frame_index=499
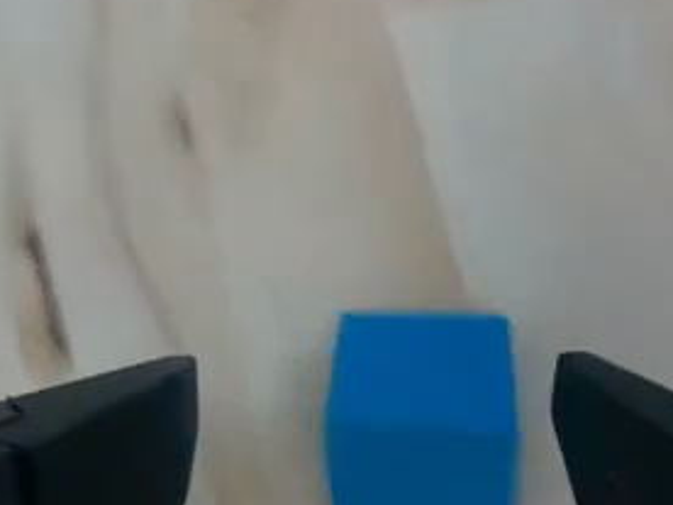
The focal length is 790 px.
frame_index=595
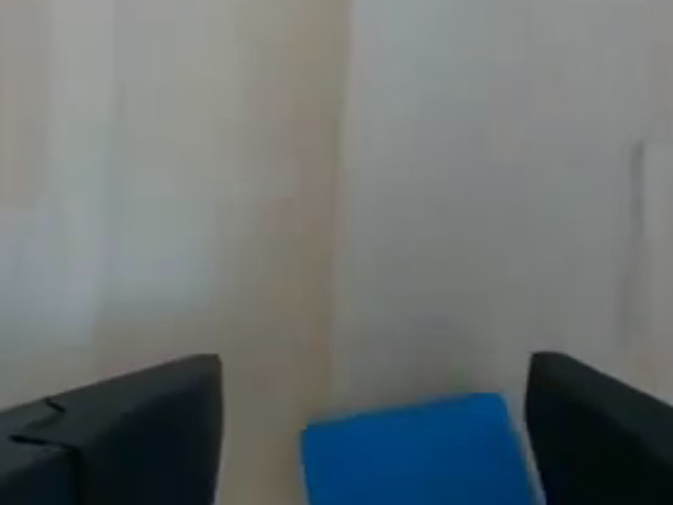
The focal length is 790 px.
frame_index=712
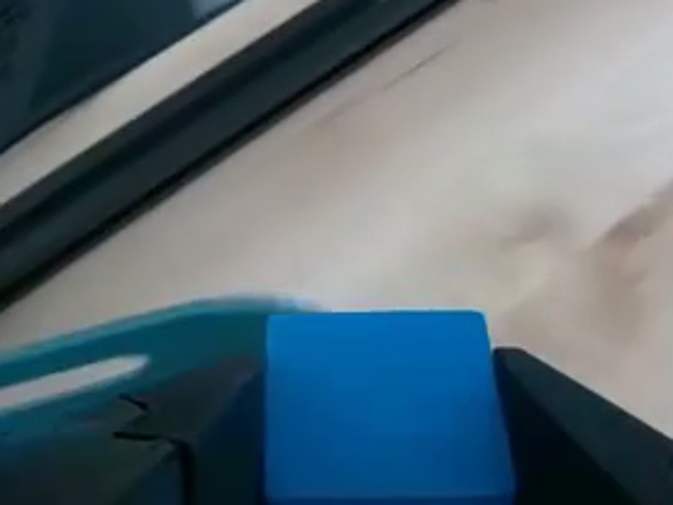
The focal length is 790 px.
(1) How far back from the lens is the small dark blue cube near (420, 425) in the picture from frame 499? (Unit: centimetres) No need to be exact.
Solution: Around 12cm.
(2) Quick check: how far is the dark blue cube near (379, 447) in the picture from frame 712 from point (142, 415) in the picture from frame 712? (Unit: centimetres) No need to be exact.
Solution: Best guess: 3cm.
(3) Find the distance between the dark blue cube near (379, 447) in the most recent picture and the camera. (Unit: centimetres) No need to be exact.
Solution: That's 10cm.
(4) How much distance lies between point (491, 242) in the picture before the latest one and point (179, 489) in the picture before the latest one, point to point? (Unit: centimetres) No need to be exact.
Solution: Around 6cm.
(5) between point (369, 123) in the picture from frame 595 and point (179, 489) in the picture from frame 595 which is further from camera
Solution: Point (369, 123) in the picture from frame 595 is the more distant one.
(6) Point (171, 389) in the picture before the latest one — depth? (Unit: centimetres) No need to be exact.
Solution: Estimated at 9cm.
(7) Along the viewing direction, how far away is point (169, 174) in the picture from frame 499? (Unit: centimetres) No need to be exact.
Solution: 16cm, roughly.
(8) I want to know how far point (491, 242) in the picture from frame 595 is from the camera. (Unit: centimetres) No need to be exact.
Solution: 12cm or so.
